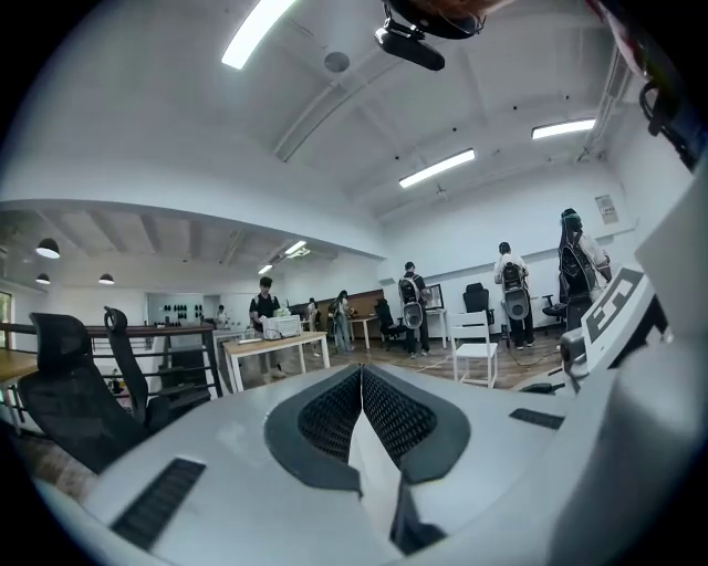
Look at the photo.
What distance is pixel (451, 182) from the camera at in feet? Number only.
9.1
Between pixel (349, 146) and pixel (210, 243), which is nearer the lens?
pixel (349, 146)
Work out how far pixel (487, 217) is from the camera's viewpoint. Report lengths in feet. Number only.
8.8
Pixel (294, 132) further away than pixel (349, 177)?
no
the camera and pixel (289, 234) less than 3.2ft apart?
no
